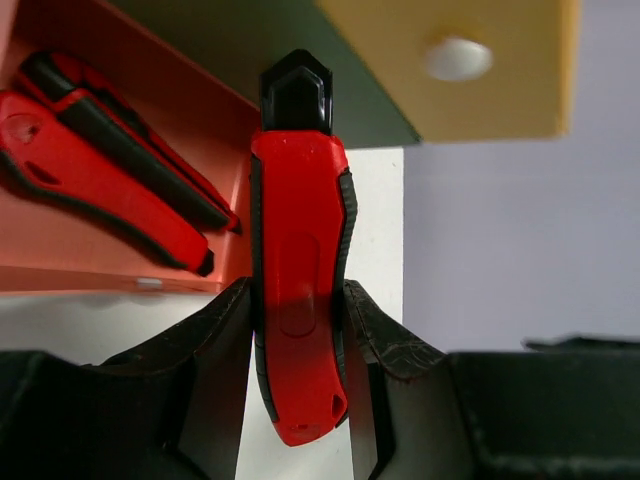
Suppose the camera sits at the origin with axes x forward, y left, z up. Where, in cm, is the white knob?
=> (13.6, -5.1, 6.4)
